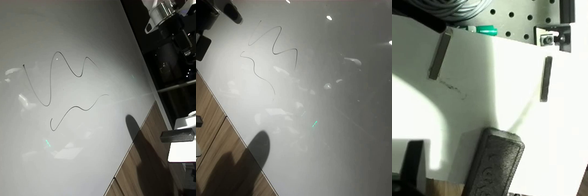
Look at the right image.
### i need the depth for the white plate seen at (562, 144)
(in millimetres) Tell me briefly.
The depth of the white plate seen at (562, 144) is 473mm.

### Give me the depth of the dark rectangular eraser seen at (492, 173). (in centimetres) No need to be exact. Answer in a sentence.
From where the picture was taken, the dark rectangular eraser seen at (492, 173) is about 44cm away.

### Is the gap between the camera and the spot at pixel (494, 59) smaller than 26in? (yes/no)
Yes

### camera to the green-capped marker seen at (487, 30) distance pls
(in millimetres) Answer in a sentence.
The estimated depth of the green-capped marker seen at (487, 30) from the camera is 454mm.

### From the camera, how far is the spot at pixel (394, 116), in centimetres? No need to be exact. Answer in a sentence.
The z-distance from the camera to the spot at pixel (394, 116) is 43cm.

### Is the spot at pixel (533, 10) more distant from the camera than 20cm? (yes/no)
Yes

